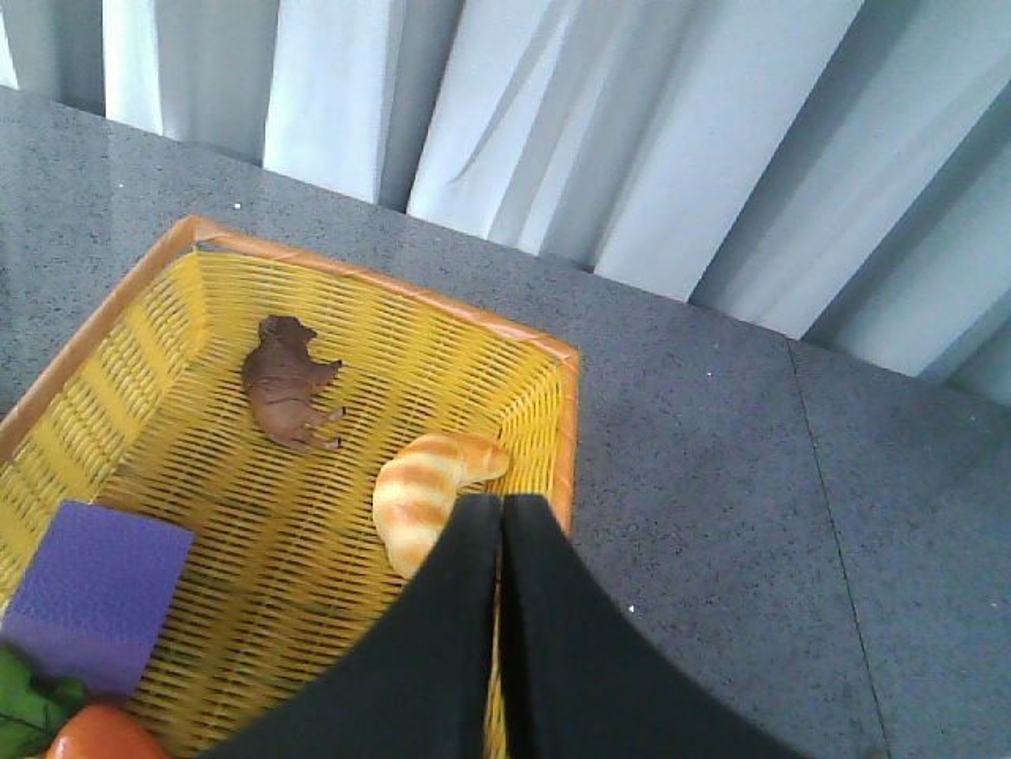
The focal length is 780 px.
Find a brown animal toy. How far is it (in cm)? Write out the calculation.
Pixel: (293, 396)
Edge pixels: (289, 317), (296, 450)
Size in pixels = √((296 - 289)² + (450 - 317)²) = 133 px
Actual size ≈ 8.8 cm
Depth = focal length · actual size / size in pixels = 780 · 8.8 / 133 = 51.6 cm
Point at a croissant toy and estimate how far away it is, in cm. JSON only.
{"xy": [422, 490], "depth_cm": 45.6}
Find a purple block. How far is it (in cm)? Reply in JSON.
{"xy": [97, 592], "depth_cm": 34.0}
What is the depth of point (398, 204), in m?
0.730
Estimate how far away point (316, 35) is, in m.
0.608
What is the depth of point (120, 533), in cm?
36.1
